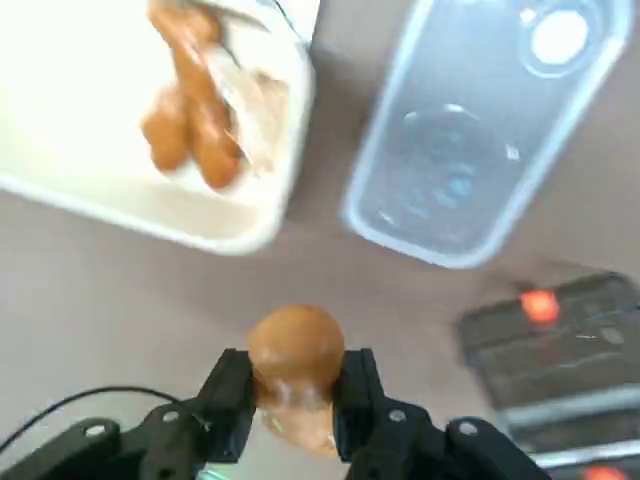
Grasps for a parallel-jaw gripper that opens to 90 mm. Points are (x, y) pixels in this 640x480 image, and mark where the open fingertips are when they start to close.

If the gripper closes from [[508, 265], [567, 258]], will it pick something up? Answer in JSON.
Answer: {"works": false, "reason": "misses"}

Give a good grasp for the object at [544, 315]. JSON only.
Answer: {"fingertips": [[507, 300], [563, 296]]}

